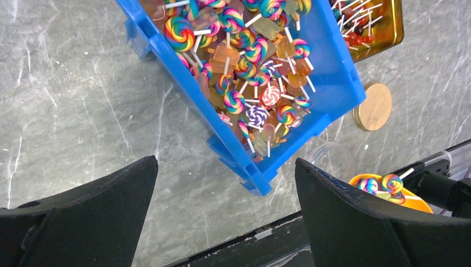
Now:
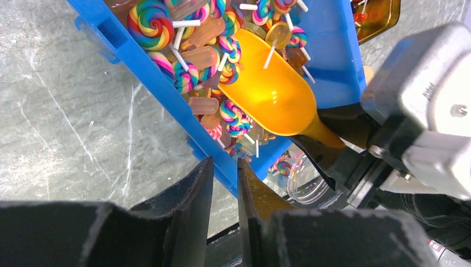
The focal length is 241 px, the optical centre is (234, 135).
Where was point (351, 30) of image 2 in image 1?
[337, 36]
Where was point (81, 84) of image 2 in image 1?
[126, 85]
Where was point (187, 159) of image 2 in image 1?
[206, 157]
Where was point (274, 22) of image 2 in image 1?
[275, 35]
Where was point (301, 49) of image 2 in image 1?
[305, 59]
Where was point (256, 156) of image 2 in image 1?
[267, 156]
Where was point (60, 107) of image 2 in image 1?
[110, 102]
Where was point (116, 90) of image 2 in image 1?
[151, 92]
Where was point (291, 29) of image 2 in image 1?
[292, 40]
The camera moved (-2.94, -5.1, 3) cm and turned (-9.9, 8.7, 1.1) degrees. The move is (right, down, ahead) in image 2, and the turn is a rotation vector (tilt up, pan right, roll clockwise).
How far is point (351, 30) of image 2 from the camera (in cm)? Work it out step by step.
In image 1: (337, 36)
Lens distortion: small
Without the rotation = (337, 36) rotated by (9.9, -8.7, -1.1) degrees = (301, -12)
Shift in x = 301 − 351 = -50 px
Pixels from centre = 301 − 234 = 67 px
Depth = (focal length × move right − pixels from centre × move ahead) ÷ shift = (241 × (-2.94) − 67 × 3) ÷ (-50) = (-708.54 − 201) ÷ (-50) = -909.54 ÷ (-50) = 18.2 cm
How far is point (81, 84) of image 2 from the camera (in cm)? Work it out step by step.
In image 1: (126, 85)
Lens distortion: small
Without the rotation = (126, 85) rotated by (9.9, -8.7, -1.1) degrees = (69, 35)
Shift in y = 35 − 84 = -49 px
Pixels from centre = 35 − 135 = -100 px
Depth = (focal length × move down − pixels from centre × move ahead) ÷ shift = (241 × (-5.1) − (-100) × 3) ÷ (-49) = (-1229.1 − (-300)) ÷ (-49) = -929.1 ÷ (-49) = 19.0 cm
